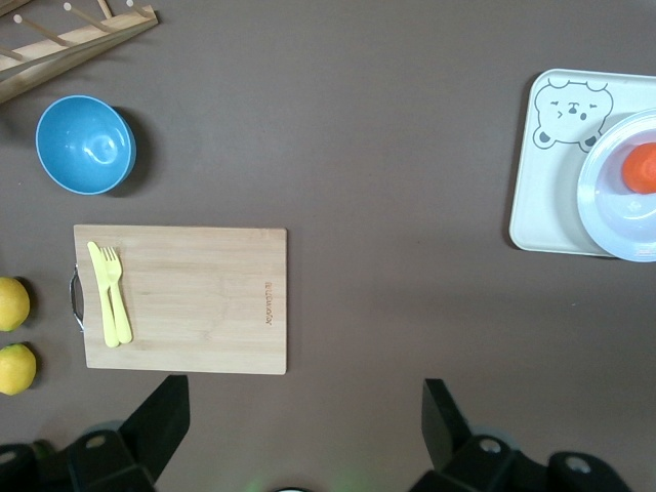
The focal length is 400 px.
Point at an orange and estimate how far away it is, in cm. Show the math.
Location: (639, 168)
Opposite edges: (639, 146), (639, 193)
Apparent size = 193 − 146 = 47 px
Physical size ≈ 6.8 cm
Depth = focal length × physical size / apparent size = 400 × 6.8 / 47 = 57.9 cm
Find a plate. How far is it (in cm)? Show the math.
Location: (618, 215)
Opposite edges: (616, 124), (616, 255)
Apparent size = 255 − 124 = 131 px
Physical size ≈ 19.9 cm
Depth = focal length × physical size / apparent size = 400 × 19.9 / 131 = 60.8 cm
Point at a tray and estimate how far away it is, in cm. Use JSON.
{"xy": [575, 105], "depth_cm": 58.4}
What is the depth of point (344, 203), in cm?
61.3
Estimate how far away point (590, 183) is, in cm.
60.2
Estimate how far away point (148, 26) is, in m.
0.564
